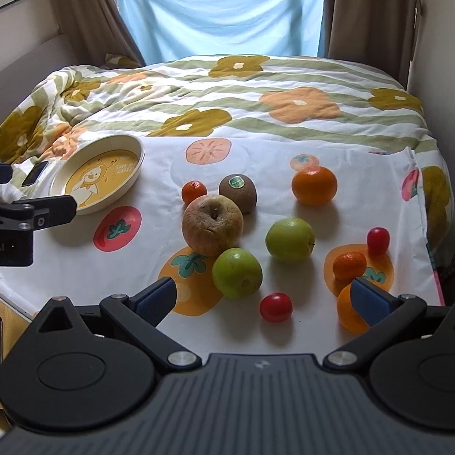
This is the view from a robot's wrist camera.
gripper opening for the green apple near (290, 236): 55 millimetres
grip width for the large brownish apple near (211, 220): 69 millimetres
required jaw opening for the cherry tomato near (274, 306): 34 millimetres
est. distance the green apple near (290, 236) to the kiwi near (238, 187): 107 millimetres
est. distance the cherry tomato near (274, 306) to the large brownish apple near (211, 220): 114 millimetres
